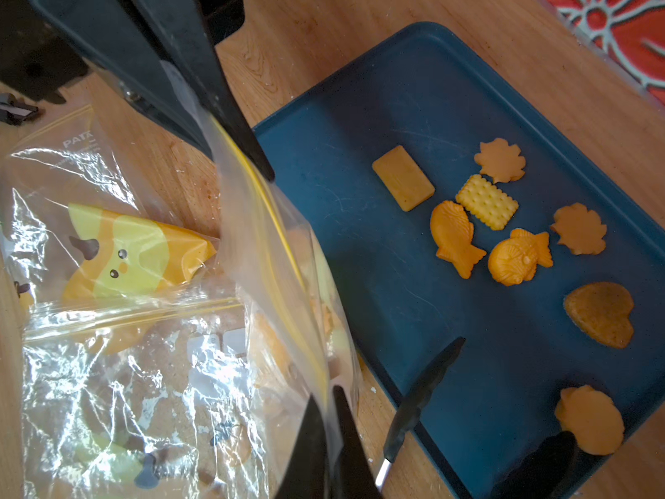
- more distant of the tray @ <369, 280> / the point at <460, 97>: the point at <460, 97>
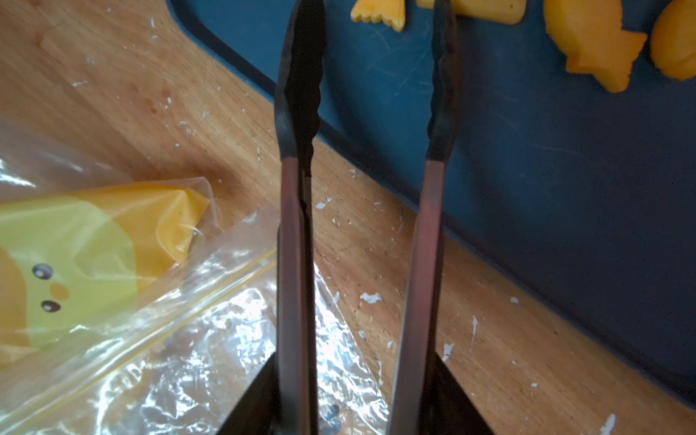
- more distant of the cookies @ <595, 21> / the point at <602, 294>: the point at <602, 294>
